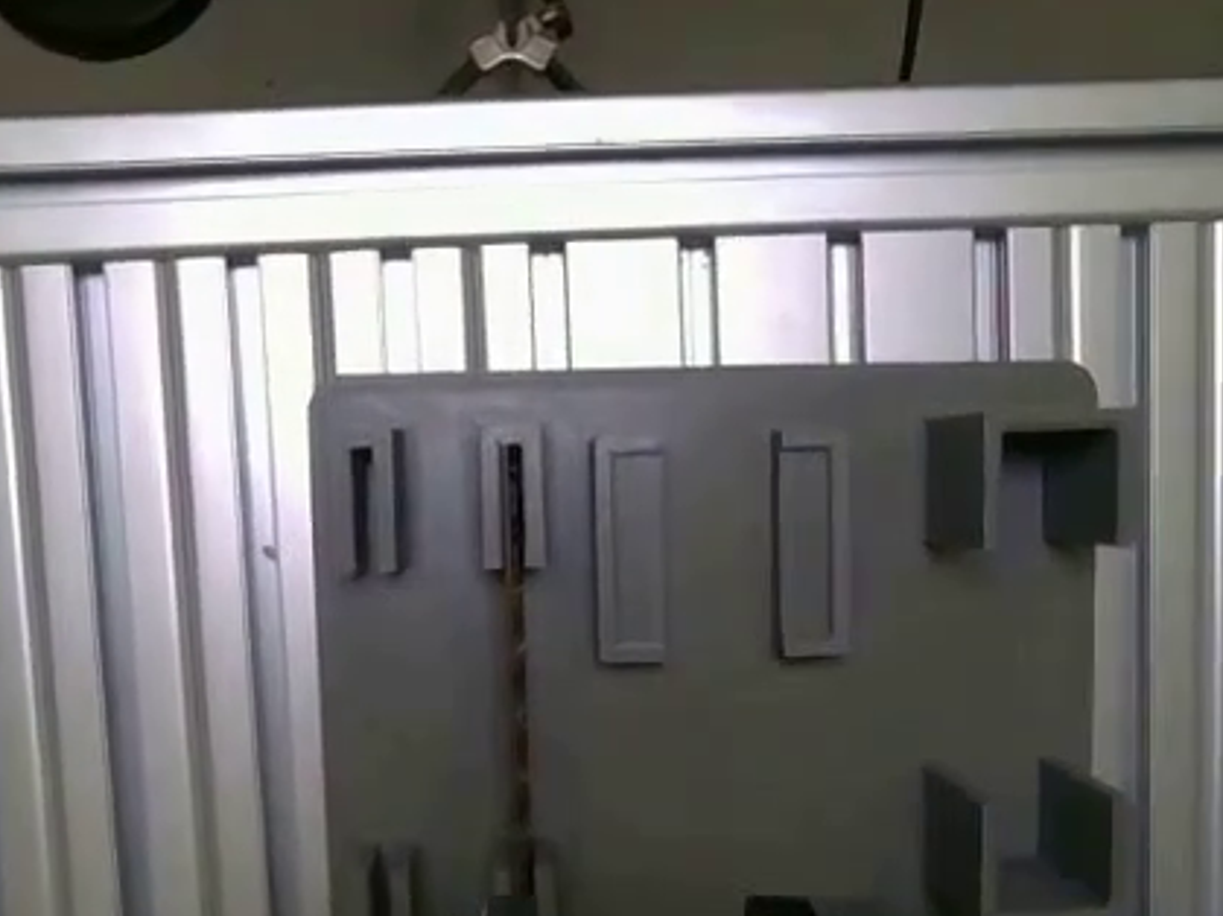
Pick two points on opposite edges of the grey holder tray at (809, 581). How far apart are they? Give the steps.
Real span: about 20.4 cm
Edge pixels: (328, 773), (1086, 753)
Span in the image = sqrt((1086 - 328)^2 + (773 - 753)^2) = 758 px
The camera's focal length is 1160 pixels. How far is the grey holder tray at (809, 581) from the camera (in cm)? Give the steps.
Depth = focal length * real span / span in the image = 1160 * 20.4 / 758 = 31.2 cm
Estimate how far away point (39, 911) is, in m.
0.310
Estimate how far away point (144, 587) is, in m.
0.304
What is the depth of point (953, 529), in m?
0.285
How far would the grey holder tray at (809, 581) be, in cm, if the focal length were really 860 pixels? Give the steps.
Depth = focal length * real span / span in the image = 860 * 20.4 / 758 = 23.1 cm
